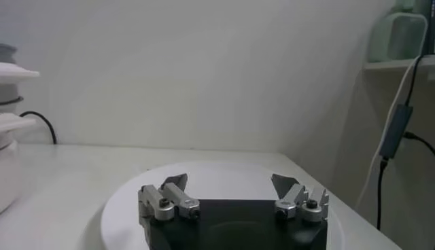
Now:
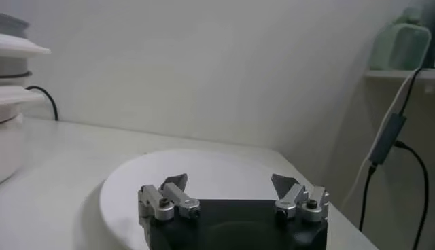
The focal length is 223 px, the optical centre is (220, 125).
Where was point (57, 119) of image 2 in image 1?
[55, 143]
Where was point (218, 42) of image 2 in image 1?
[212, 50]
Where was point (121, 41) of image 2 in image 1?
[114, 58]
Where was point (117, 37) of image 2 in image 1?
[111, 54]
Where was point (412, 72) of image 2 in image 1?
[414, 60]
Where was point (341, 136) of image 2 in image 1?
[347, 133]
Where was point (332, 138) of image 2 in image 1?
[338, 136]
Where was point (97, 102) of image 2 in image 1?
[95, 121]
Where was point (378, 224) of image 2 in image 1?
[397, 221]
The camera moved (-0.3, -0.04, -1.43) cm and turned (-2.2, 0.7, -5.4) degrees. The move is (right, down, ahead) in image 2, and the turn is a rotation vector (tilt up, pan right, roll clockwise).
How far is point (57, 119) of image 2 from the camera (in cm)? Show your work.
Match in image 1: (55, 143)
Lens distortion: small
Corrected for the turn = (55, 143) rotated by (2.2, -0.7, 5.4) degrees = (50, 119)
Disparity in x = 50 - 57 = -7 px, too small to triangulate
Estimated depth ≈ 59.2 cm
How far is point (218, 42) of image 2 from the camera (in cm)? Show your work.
Match in image 1: (212, 50)
Lens distortion: small
Corrected for the turn = (212, 50) rotated by (2.2, -0.7, 5.4) degrees = (217, 40)
Disparity in y = 40 - 42 = -2 px, too small to triangulate
Estimated depth ≈ 58.6 cm
